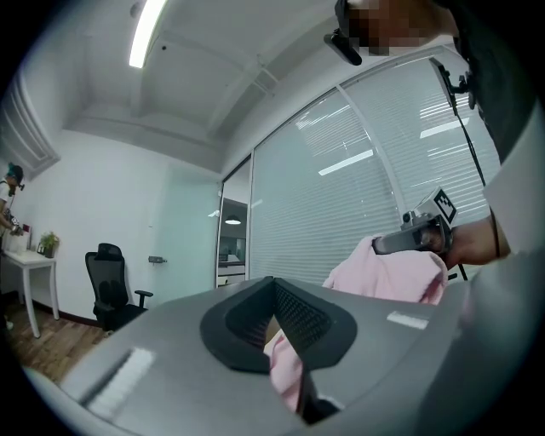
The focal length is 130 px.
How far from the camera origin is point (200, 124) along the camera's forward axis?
2080mm

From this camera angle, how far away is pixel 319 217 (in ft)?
2.406

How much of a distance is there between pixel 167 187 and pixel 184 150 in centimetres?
77.6

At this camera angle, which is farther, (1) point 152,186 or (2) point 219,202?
(2) point 219,202

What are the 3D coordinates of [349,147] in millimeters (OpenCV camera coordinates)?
(470, -415, 652)

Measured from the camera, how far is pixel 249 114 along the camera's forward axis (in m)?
1.984

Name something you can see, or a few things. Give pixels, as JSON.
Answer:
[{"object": "garment", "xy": [387, 273]}]

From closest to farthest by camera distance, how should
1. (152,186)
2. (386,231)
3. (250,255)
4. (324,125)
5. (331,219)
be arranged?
(386,231)
(331,219)
(324,125)
(250,255)
(152,186)

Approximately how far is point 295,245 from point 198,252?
58.78 inches

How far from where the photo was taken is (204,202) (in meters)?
1.865

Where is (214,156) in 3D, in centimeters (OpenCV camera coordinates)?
(-108.9, -114.2, 219.2)

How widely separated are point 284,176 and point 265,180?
0.246 meters

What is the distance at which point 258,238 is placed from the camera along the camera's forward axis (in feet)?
3.624

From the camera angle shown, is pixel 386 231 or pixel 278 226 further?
pixel 278 226

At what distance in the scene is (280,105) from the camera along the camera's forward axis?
4.232 feet

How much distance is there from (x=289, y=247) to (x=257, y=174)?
848 millimetres

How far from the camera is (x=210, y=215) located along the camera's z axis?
6.222 feet

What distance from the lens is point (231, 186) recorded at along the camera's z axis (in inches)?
89.37
